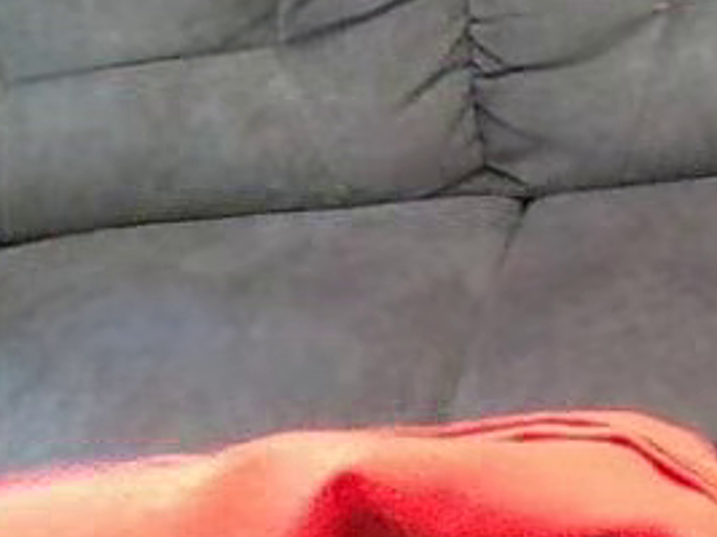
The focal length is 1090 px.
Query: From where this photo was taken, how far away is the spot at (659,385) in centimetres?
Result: Looks like 54.5 cm.
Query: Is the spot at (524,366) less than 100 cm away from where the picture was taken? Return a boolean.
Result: true
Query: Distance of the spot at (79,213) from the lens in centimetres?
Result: It's 91.3 cm away.
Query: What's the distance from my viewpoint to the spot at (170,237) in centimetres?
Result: It's roughly 85.6 cm from the lens.
